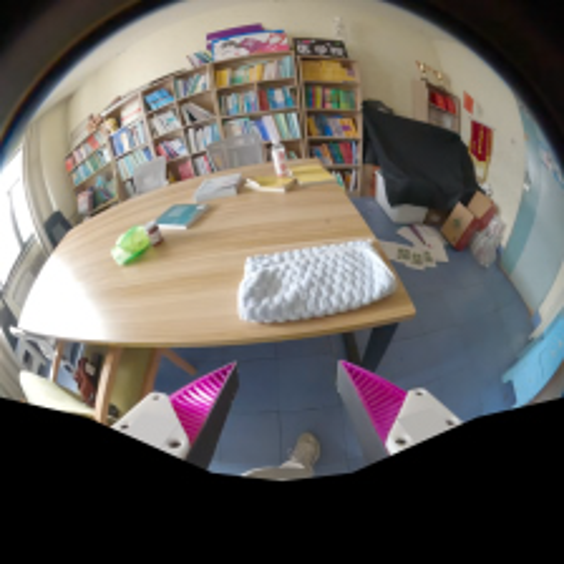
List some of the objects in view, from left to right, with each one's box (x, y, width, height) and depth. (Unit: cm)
green plastic bag: [111, 227, 40, 37]; 69.5 cm
gray chair: [133, 156, 36, 38]; 194.5 cm
teal book: [156, 204, 50, 25]; 85.9 cm
gray chair: [206, 131, 58, 40]; 157.0 cm
yellow book: [244, 176, 53, 18]; 95.2 cm
white bottle: [272, 141, 18, 35]; 93.2 cm
yellow book: [290, 164, 45, 22]; 100.6 cm
wooden bookshelf: [297, 55, 66, 141]; 218.0 cm
black cloth cover: [363, 101, 118, 111]; 157.1 cm
cardboard box: [441, 204, 37, 48]; 144.5 cm

